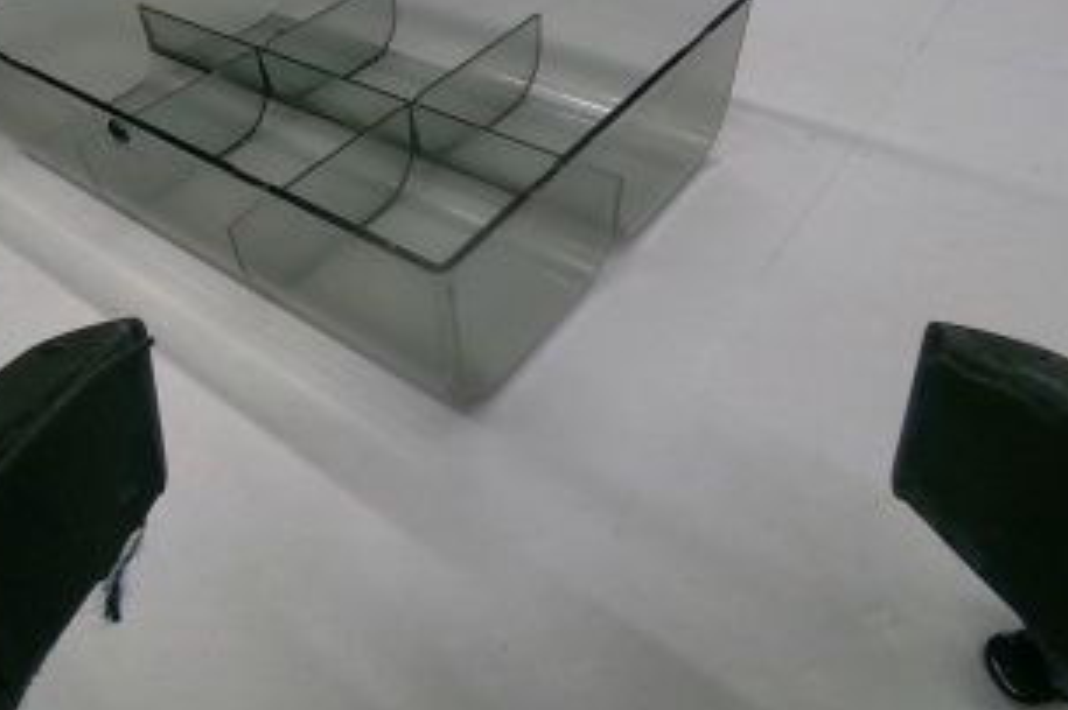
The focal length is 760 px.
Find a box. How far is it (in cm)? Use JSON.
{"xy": [442, 127], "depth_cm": 18.9}
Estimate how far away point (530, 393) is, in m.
0.160
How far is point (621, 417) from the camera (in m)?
0.154
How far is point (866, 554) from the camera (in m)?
0.132
